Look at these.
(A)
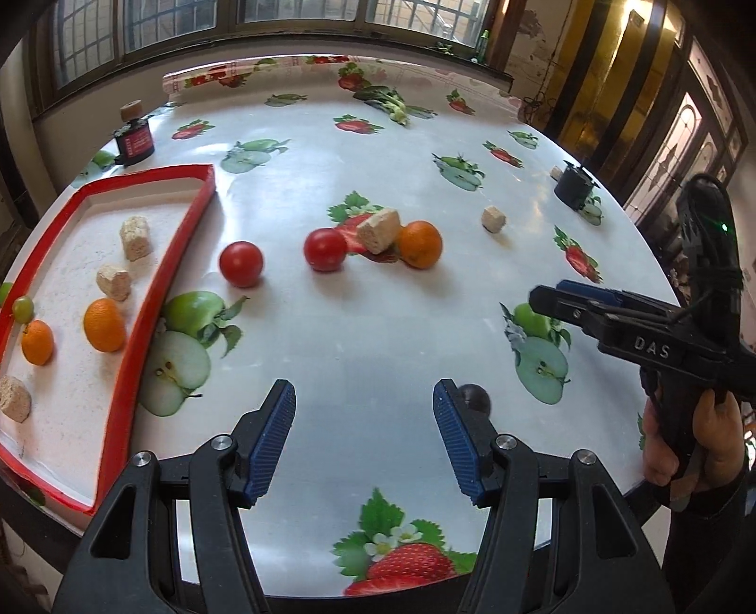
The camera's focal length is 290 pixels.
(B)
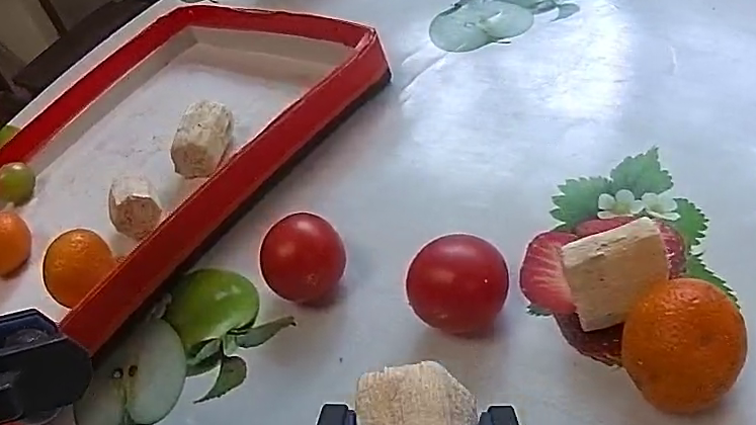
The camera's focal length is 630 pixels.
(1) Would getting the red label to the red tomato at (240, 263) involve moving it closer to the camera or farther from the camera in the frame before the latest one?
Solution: closer
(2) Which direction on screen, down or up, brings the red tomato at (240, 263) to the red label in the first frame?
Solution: up
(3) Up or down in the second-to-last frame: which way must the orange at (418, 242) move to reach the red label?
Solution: up
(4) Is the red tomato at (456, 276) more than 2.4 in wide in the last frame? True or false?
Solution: false
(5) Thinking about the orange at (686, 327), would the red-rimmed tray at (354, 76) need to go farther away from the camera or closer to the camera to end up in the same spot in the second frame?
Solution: closer
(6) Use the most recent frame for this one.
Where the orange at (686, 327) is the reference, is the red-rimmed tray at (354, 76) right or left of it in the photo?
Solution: left
